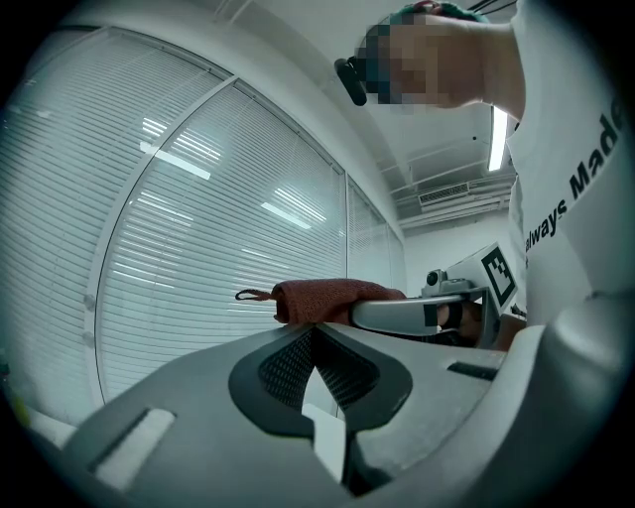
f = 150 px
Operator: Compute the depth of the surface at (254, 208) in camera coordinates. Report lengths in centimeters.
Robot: In camera coordinates, the surface at (254, 208) has a depth of 54.9 centimeters.
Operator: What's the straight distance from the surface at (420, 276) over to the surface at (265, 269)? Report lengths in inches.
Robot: The surface at (420, 276) and the surface at (265, 269) are 104.1 inches apart.
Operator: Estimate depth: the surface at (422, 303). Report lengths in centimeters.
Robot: In this image, the depth of the surface at (422, 303) is roughly 10.2 centimeters.
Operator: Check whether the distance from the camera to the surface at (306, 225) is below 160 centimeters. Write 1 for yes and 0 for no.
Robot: 1
